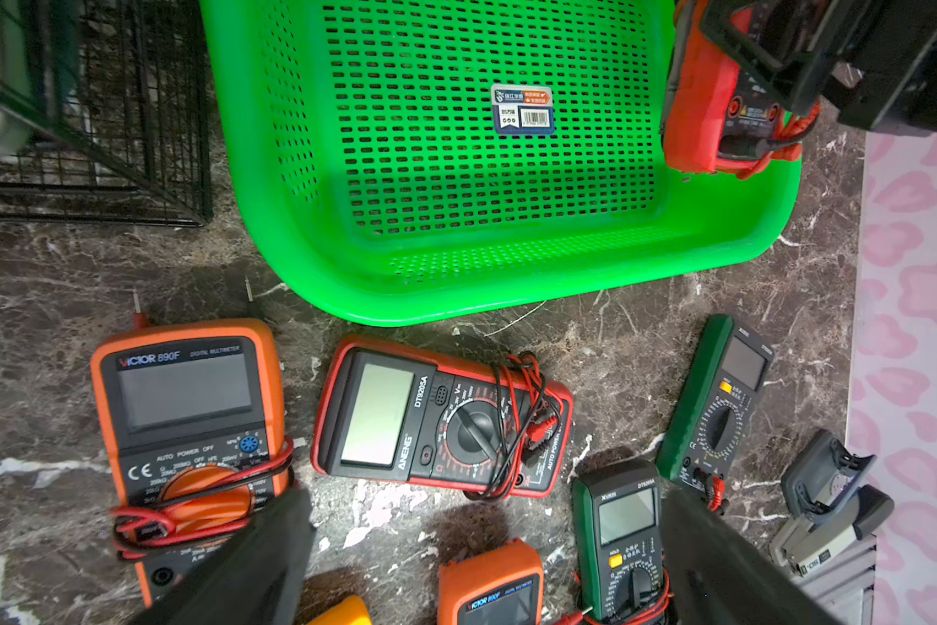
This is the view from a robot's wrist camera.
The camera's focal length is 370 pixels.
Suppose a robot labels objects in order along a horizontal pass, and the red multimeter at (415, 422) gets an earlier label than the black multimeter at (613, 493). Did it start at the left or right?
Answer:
left
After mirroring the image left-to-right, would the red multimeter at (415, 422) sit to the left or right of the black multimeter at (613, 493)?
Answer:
right
